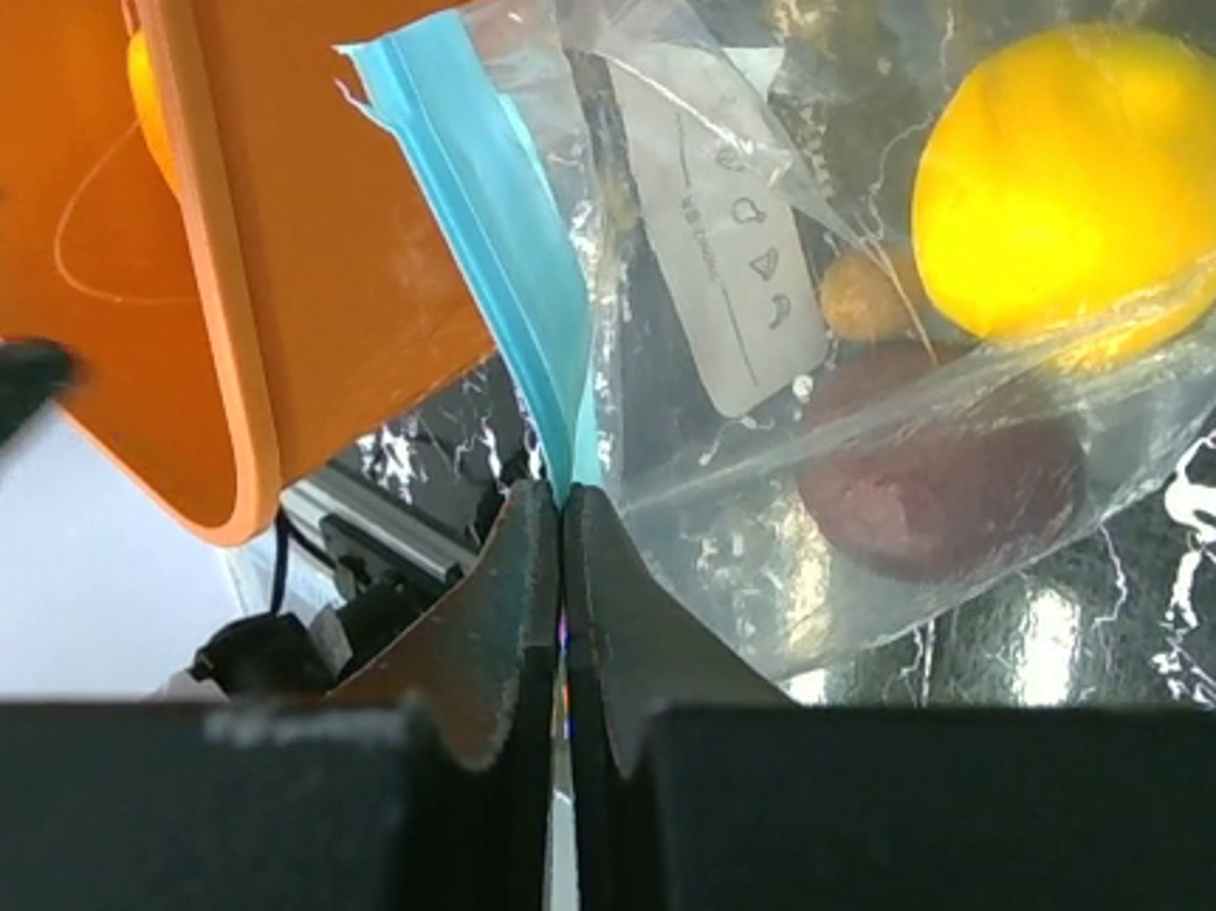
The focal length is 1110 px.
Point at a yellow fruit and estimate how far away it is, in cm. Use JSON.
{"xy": [1093, 159], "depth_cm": 21.4}
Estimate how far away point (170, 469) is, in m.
0.42
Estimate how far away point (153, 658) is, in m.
0.93
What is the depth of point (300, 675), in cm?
60.4
